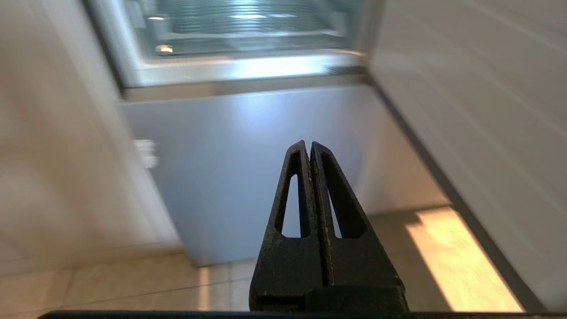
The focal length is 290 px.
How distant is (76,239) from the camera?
1.044 metres

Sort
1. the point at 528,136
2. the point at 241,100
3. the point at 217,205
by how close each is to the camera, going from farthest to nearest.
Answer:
the point at 217,205 > the point at 241,100 > the point at 528,136

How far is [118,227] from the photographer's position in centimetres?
104.4

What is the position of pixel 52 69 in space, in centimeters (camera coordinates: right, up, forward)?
(-50.5, 19.3, 62.4)

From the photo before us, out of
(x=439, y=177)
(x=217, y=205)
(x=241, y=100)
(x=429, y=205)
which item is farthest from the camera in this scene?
(x=429, y=205)

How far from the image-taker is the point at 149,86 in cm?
66.5

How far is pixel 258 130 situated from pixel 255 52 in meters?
0.187

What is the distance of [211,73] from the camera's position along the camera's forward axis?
68.0cm

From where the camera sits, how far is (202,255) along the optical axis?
1116 millimetres

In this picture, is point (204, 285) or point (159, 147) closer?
point (159, 147)

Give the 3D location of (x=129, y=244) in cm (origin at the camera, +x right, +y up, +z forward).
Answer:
(-60.9, -33.8, 112.7)

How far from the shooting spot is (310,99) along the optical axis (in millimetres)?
704

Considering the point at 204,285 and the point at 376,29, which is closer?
the point at 376,29

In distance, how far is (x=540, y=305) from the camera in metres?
0.337

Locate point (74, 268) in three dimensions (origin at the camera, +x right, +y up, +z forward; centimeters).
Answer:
(-86.0, -45.2, 116.7)

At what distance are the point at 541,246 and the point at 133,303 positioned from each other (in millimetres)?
1236

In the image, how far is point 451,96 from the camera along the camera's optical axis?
0.432 m

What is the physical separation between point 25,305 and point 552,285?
5.041ft

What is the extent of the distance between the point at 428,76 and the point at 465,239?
3.812 ft

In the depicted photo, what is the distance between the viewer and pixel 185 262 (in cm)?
120.1

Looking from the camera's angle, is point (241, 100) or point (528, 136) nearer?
point (528, 136)

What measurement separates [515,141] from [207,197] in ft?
2.484

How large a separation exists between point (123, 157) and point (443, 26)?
2.720ft
